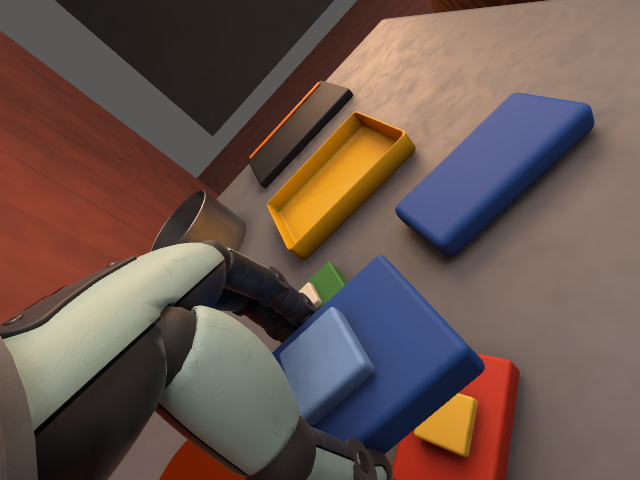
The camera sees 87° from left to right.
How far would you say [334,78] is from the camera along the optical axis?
0.743 meters

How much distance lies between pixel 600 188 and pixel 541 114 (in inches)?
3.08

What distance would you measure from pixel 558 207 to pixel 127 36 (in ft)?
19.254

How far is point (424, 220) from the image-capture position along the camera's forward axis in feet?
0.997

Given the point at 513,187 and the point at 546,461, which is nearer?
the point at 546,461

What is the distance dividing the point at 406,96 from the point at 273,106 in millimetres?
4007

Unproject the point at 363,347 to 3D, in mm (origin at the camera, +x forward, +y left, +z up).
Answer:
(129, -16, -41)

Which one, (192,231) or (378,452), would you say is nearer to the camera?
(378,452)

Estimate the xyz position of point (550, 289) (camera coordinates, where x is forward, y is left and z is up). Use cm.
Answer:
(23.2, -15.7, -3.4)

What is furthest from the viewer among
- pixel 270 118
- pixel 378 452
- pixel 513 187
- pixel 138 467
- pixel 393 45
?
pixel 270 118

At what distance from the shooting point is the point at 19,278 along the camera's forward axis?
0.726 metres

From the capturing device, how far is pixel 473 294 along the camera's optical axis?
26.6 centimetres

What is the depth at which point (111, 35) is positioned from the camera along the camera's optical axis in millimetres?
4572

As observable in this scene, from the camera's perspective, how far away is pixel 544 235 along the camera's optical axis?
255mm

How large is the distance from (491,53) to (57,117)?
65.84 inches

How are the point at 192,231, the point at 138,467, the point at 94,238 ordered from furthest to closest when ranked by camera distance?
the point at 94,238 → the point at 192,231 → the point at 138,467

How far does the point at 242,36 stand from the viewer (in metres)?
5.053

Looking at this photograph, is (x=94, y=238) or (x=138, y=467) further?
(x=94, y=238)

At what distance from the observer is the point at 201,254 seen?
0.101m

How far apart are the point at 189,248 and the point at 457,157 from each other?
287 mm

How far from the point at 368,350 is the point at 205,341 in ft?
0.237

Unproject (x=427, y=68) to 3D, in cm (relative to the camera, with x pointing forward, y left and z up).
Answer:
(50.4, -15.9, 25.4)

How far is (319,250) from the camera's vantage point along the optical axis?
43.2 cm
